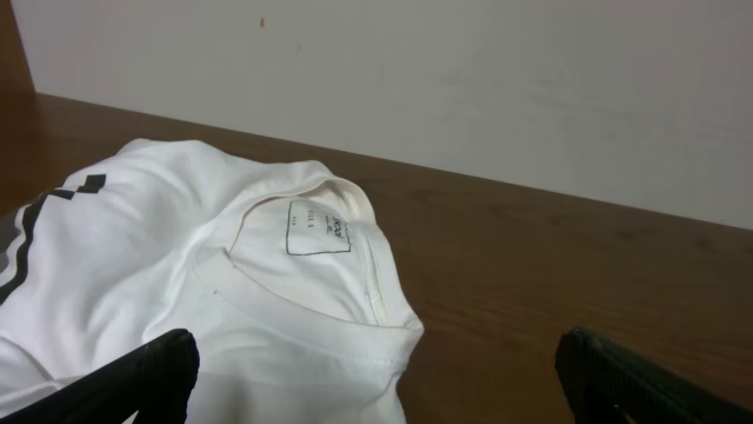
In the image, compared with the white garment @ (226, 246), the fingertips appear lower.
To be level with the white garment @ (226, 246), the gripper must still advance 122 mm.
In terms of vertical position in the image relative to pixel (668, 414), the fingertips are further up.
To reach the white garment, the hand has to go left.
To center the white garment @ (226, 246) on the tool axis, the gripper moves 90 mm left and 45 mm down.
